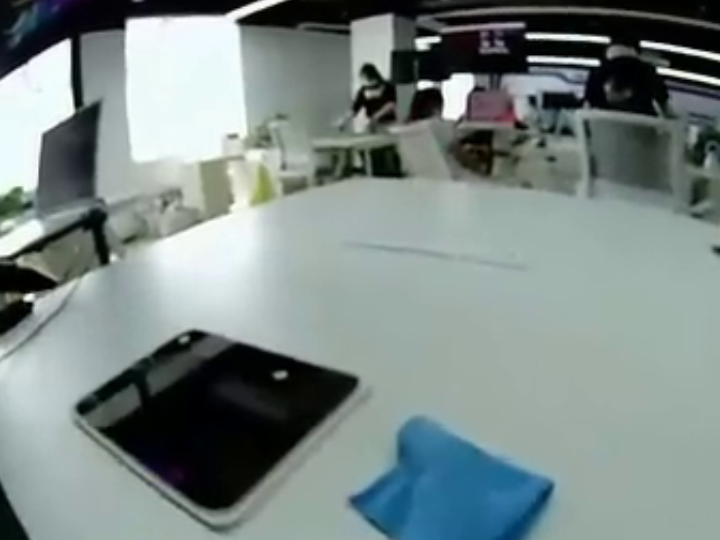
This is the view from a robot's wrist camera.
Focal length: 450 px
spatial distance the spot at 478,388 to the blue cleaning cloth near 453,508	13.3 cm
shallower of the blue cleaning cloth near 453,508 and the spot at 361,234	the blue cleaning cloth near 453,508
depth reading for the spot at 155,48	457.2 cm
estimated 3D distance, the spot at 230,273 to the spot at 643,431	55.9 cm
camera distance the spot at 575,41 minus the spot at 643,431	506.9 cm
